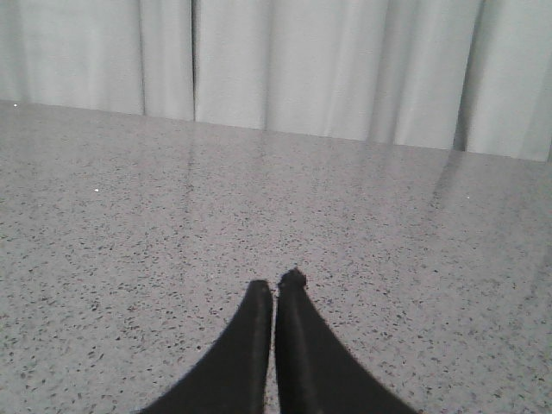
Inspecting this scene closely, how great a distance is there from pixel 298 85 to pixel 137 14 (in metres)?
0.236

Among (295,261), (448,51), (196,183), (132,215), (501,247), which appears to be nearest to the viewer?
(295,261)

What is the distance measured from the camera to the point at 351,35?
1.844ft

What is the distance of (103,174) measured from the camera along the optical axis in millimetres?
412

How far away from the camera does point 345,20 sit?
56.0cm

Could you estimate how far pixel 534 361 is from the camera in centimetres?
24.3

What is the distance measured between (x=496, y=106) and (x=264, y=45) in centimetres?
34.9

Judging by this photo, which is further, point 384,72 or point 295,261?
point 384,72

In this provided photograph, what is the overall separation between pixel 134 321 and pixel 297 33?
0.471 m

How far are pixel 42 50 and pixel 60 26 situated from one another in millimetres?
42

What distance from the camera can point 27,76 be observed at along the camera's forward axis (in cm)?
58.9

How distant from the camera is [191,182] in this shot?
420 mm

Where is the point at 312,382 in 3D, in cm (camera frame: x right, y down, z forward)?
(0.6, 3.1, 6.9)

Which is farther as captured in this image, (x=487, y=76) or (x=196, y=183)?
(x=487, y=76)

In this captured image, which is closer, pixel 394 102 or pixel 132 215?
pixel 132 215

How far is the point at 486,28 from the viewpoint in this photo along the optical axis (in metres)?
0.604

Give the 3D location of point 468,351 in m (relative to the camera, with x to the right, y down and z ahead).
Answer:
(0.109, 0.092, 0.244)

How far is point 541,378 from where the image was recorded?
0.759 ft

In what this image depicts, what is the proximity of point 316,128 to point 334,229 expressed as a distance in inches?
11.70

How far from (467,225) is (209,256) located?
25.1 cm

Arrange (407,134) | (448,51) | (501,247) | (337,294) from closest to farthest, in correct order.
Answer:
(337,294)
(501,247)
(448,51)
(407,134)

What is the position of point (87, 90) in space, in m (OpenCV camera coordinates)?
(-0.264, -0.139, 0.599)

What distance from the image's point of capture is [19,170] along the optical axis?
398mm
